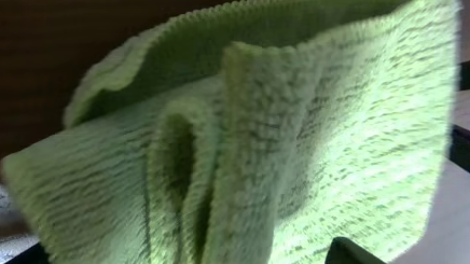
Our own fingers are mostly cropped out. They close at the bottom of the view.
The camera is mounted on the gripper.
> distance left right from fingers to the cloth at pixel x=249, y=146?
14 mm right, roughly.
